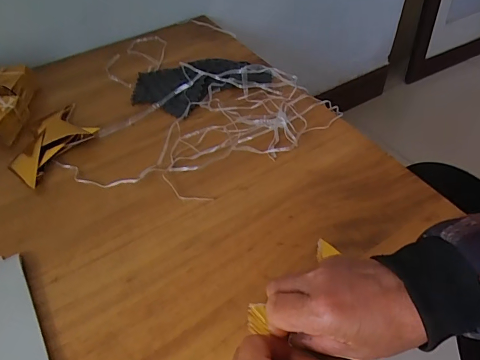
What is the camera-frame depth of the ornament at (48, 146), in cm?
49.9
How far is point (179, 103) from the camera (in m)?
0.548
